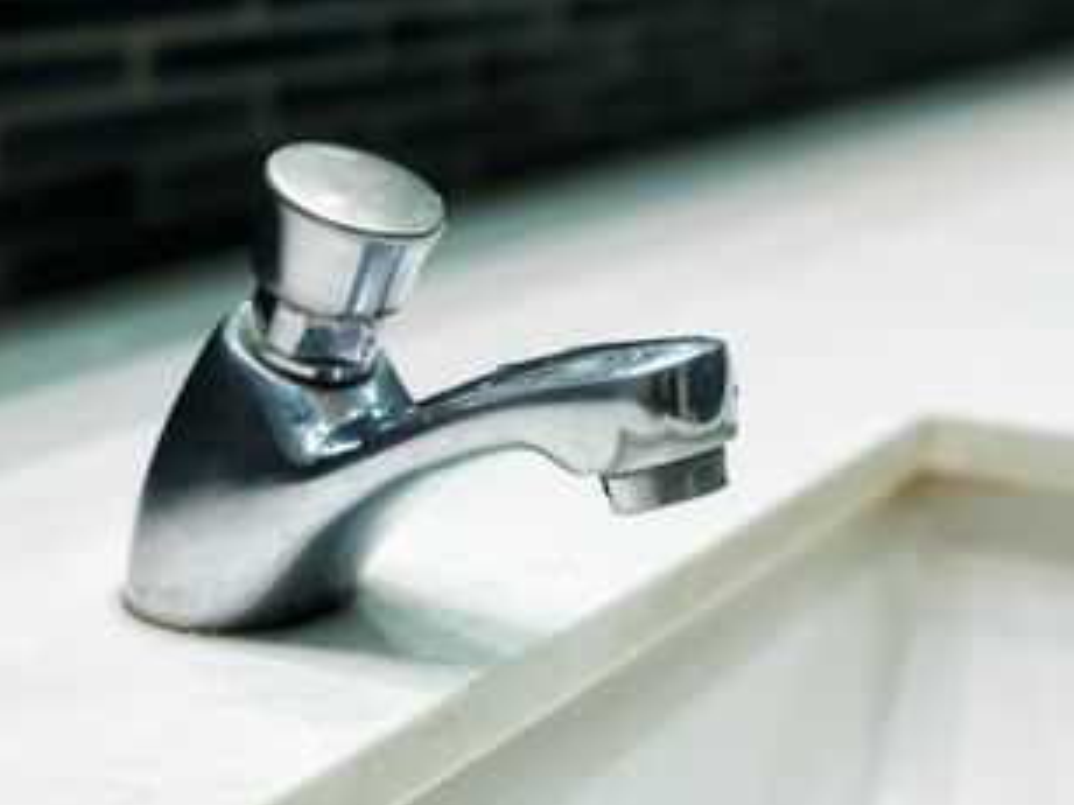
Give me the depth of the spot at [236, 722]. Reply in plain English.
Depth: 69.8 centimeters.

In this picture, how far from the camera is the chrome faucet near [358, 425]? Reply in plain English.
Its depth is about 72.0 centimeters.

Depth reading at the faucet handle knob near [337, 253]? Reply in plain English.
I'd estimate 69.9 centimeters.

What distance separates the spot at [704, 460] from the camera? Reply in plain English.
The spot at [704, 460] sits about 69.3 centimeters away.

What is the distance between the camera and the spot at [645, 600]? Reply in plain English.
About 78.7 centimeters from the camera.

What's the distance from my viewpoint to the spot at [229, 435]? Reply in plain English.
Estimated at 72.1 centimeters.

